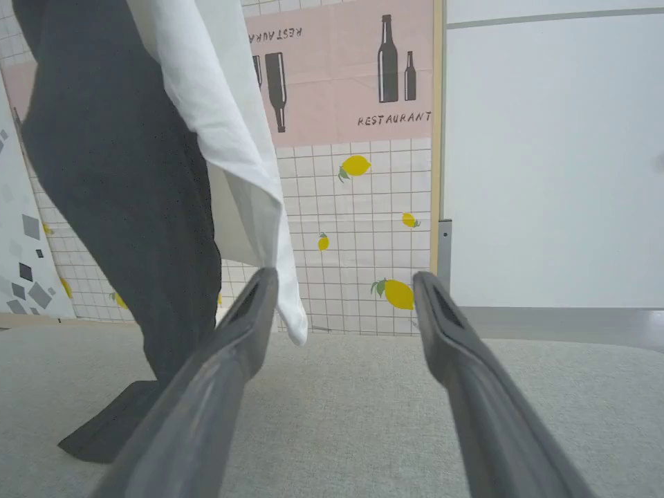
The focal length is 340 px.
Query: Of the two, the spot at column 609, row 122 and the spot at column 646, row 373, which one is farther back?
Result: spot at column 609, row 122
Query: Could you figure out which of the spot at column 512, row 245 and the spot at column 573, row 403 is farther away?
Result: spot at column 512, row 245
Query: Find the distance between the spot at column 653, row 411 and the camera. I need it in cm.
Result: 30.7
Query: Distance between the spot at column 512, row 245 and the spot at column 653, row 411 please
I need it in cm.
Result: 82.1
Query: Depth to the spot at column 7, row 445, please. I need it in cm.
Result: 31.0
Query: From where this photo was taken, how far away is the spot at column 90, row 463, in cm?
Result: 28.6
